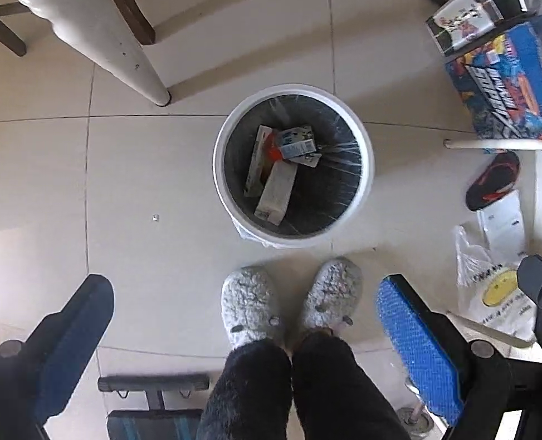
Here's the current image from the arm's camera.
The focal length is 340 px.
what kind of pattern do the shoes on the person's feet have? speckled, light with darker flecks
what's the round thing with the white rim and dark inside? it's a trash bin with a dark liner in it.
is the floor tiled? yes, it is
Estimate how far from the lens the flat box seen at column 259, row 161 is. Roughly is fine. roughly 66cm
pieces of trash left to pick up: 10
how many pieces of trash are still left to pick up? there are 10 pieces of trash left to pick up.
Estimate how far from the lens the spot at column 183, row 152 is. Roughly is fine. roughly 75cm
